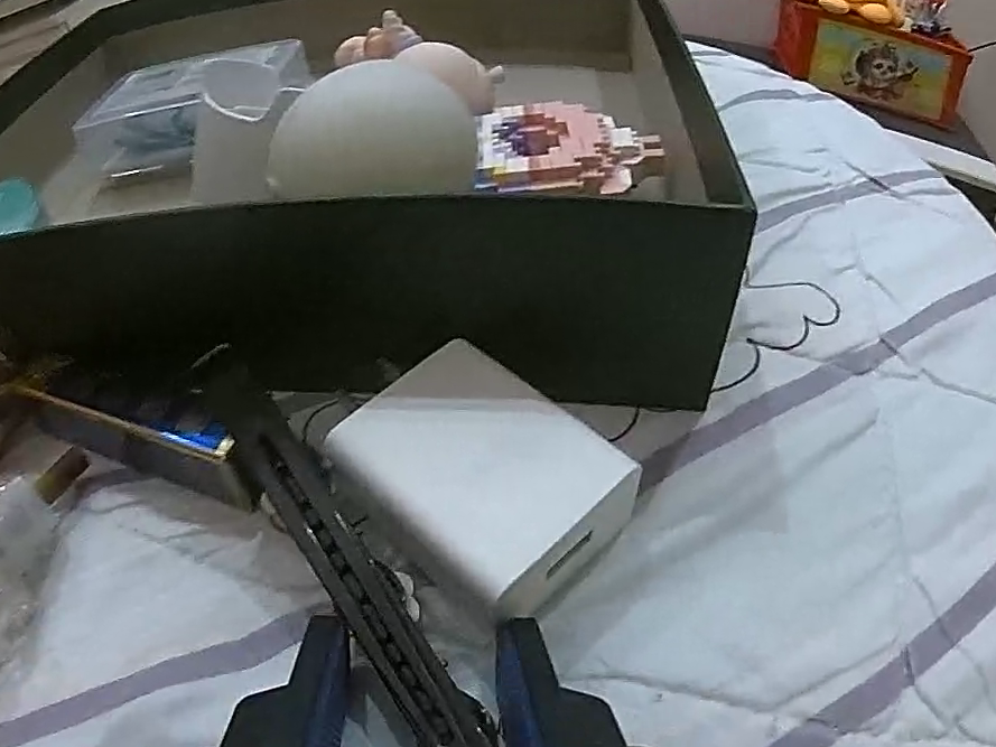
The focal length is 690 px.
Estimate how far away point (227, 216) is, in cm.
12.9
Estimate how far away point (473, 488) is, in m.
0.121
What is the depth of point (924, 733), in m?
0.099
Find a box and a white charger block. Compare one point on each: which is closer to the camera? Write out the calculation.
Box: at (900, 71), depth ≈ 78.0 cm
White charger block: at (489, 481), depth ≈ 12.2 cm
Comparison: 12.2 < 78.0
Closer: white charger block
